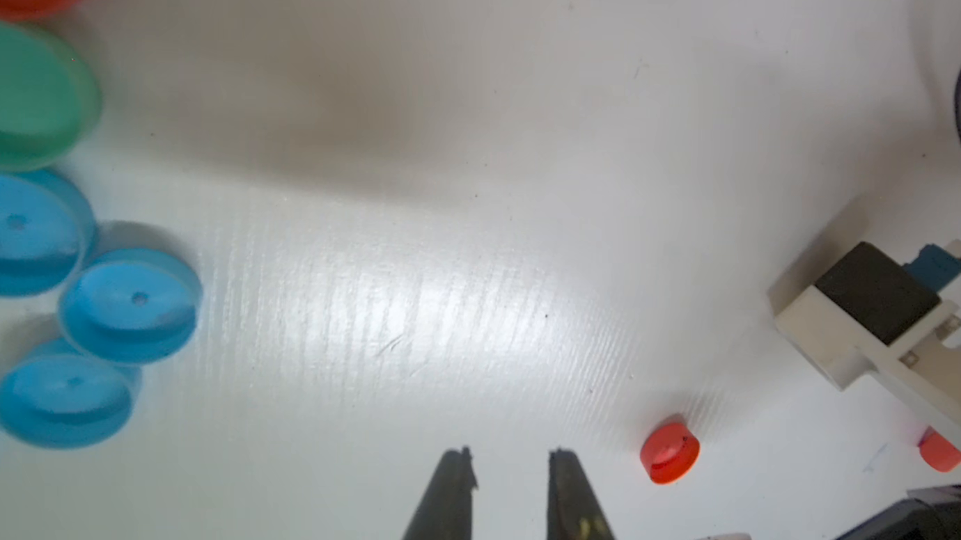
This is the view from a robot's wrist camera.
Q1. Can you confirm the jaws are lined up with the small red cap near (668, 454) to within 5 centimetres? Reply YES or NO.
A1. NO

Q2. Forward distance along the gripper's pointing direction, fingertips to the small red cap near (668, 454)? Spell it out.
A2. seven centimetres

